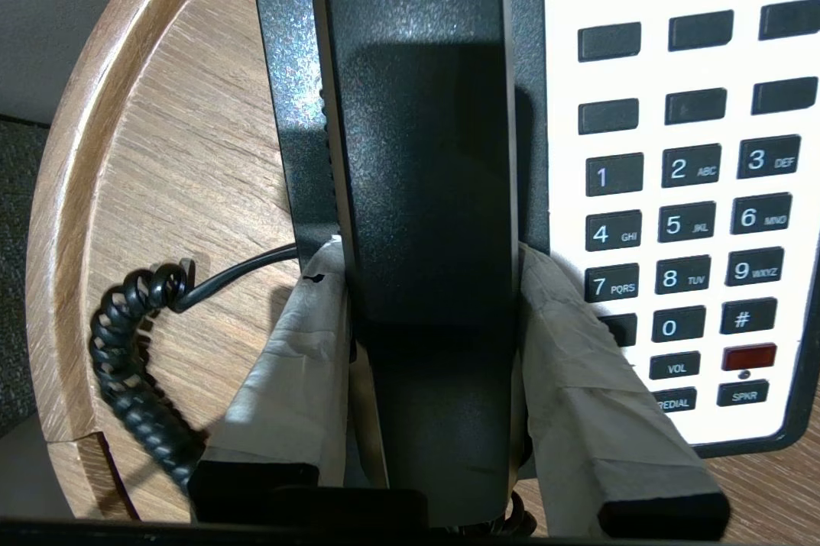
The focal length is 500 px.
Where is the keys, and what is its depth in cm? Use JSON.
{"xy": [690, 222], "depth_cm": 13.9}
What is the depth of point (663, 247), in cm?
14.1
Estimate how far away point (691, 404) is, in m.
0.156
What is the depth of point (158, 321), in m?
0.189
